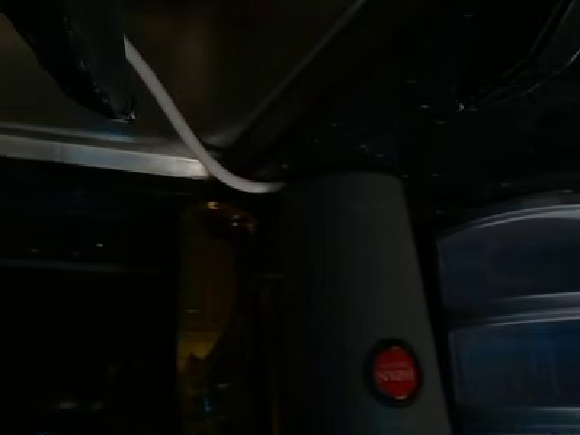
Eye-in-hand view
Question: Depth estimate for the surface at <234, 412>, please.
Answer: 20.8 in

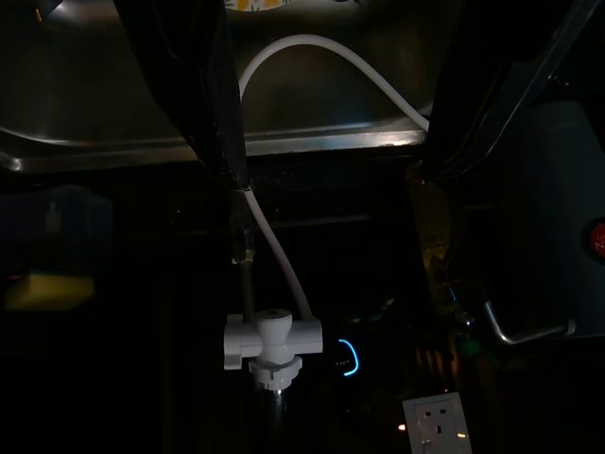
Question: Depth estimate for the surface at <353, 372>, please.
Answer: 20.4 in

